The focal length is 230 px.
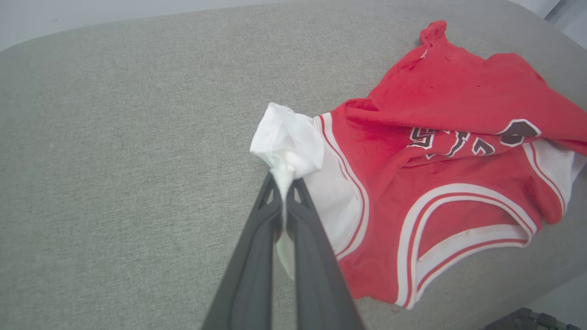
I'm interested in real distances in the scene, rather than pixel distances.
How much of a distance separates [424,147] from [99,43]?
0.443 m

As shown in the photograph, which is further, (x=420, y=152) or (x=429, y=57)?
(x=429, y=57)

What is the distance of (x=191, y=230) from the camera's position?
0.187 m

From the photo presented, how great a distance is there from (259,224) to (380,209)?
0.527ft

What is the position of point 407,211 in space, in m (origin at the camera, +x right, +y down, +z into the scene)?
(0.102, 0.048, 0.200)

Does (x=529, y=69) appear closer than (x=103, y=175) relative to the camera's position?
No

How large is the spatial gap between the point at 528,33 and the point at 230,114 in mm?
544

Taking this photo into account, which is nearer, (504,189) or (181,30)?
(504,189)

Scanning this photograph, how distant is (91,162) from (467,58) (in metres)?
0.455

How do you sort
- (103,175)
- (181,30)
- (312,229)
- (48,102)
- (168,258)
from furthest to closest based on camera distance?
(181,30), (48,102), (103,175), (168,258), (312,229)

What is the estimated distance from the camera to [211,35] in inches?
12.59

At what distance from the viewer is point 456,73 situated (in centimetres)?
28.0

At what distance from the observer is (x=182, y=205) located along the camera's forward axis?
7.67 inches

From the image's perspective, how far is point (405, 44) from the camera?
32.4 cm

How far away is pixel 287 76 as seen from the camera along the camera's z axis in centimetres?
27.4

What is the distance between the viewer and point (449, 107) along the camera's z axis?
8.95 inches

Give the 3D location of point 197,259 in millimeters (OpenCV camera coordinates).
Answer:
(-77, 81, 178)

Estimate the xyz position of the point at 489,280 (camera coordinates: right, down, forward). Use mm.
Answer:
(177, 111, 195)

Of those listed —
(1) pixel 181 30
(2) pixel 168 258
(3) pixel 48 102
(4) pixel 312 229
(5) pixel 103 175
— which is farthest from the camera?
(1) pixel 181 30

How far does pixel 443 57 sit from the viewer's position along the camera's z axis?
0.959 ft

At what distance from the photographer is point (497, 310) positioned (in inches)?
7.50

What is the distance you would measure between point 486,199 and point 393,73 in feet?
0.560

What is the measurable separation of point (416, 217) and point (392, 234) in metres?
0.028
